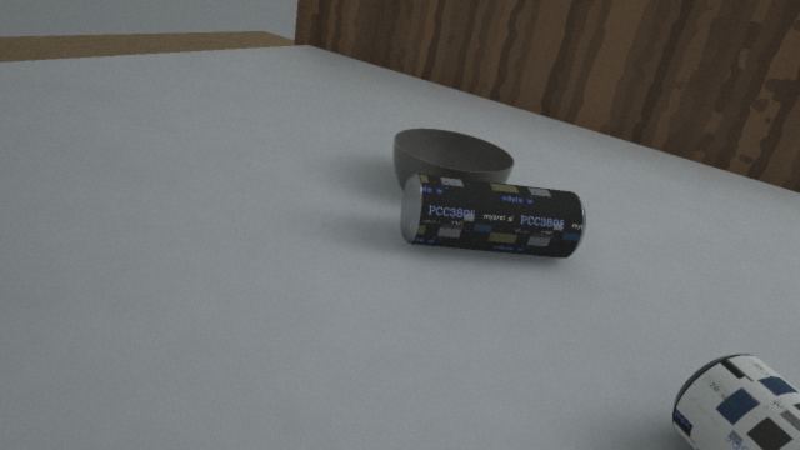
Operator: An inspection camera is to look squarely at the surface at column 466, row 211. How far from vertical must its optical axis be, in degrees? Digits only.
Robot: 62
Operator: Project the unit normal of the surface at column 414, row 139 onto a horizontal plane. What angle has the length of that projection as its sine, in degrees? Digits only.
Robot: 83
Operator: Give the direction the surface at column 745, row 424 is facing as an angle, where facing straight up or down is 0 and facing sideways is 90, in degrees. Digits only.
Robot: 58
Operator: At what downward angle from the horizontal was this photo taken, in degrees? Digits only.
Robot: 26
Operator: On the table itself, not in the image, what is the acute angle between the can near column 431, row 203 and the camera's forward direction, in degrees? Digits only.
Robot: 78
